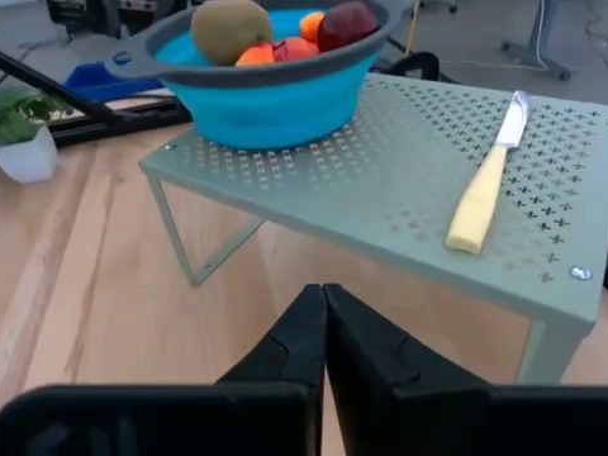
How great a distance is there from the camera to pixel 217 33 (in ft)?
0.984

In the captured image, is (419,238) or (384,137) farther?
(384,137)

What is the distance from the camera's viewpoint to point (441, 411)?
0.143 feet

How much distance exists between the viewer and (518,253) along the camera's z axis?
0.744 feet

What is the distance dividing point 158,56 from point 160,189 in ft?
0.351

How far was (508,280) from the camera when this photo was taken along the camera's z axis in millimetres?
213

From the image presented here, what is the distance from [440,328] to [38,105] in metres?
0.613

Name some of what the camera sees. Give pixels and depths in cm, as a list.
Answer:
- cream-handled knife (487, 177): 26.5 cm
- pale green perforated rack (430, 190): 27.6 cm

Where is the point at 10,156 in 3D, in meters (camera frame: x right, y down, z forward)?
(-0.421, -0.103, 0.564)

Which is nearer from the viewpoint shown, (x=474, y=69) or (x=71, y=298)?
(x=71, y=298)

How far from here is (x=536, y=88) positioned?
2505mm

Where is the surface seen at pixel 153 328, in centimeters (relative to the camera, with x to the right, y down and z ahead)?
(-14.5, 9.7, 38.9)

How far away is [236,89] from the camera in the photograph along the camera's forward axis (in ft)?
0.841

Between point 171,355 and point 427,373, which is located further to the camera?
point 171,355

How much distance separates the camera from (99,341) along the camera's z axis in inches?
15.01

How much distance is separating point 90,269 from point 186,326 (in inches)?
6.14

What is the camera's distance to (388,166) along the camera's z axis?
30.1cm

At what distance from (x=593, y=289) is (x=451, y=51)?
3.267 metres
